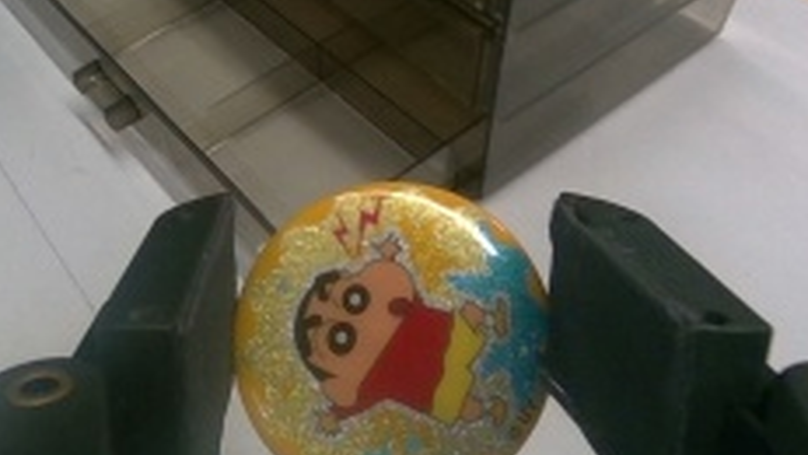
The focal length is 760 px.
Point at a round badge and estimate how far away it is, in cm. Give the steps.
Location: (393, 292)
Edges: (236, 344), (543, 344)
Size in pixels = 543 − 236 = 307 px
Physical size ≈ 3.6 cm
Depth = focal length × physical size / size in pixels = 760 × 3.6 / 307 = 8.9 cm
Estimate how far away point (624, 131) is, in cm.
26.8
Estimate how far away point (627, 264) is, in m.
0.078
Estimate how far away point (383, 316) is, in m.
0.085
